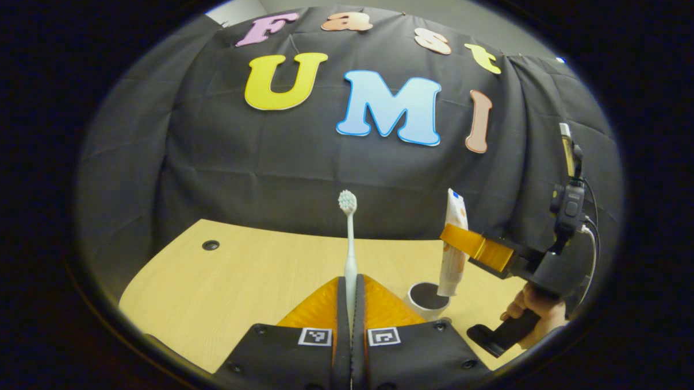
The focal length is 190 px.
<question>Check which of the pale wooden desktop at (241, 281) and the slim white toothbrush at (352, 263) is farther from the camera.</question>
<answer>pale wooden desktop</answer>
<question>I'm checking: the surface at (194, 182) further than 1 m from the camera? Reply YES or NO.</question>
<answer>NO</answer>
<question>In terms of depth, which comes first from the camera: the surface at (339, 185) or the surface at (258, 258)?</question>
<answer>surface at (258, 258)</answer>
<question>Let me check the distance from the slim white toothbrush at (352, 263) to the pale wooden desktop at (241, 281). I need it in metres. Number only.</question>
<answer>0.367</answer>
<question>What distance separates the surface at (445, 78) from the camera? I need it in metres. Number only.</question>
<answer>0.555</answer>
